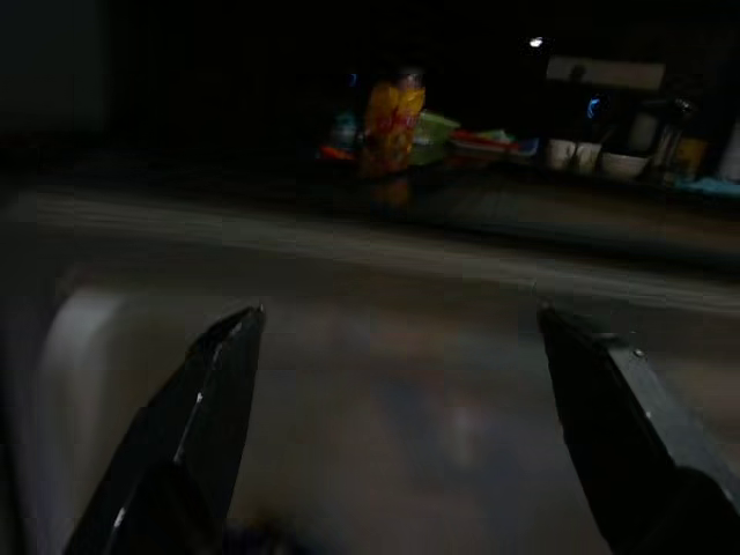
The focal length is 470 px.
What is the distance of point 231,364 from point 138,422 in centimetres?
2.0

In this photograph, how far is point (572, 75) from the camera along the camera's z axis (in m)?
0.93

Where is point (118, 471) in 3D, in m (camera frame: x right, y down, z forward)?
(-0.035, 0.027, 0.065)

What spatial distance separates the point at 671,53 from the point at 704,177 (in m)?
0.27

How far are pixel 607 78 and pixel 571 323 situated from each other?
1.02 meters

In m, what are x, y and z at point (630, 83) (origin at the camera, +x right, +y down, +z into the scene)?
(0.512, -0.384, 0.932)

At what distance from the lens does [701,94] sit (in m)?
0.94

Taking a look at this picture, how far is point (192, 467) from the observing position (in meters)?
0.07

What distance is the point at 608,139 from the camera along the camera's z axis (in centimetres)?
96.1

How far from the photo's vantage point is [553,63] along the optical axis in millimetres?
925

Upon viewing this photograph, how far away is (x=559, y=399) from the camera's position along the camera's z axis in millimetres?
99

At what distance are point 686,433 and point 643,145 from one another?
3.508 feet

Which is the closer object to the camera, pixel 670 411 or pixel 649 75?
pixel 670 411

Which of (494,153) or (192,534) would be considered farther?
(494,153)

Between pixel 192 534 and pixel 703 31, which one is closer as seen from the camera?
pixel 192 534

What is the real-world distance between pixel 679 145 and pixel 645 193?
37.1 cm

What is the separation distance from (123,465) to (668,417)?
0.08 m

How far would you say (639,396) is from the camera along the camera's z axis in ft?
0.24

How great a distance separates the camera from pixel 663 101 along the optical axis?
3.064 feet

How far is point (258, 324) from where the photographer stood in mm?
109

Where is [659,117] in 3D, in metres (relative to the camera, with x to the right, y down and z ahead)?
(0.580, -0.323, 0.949)
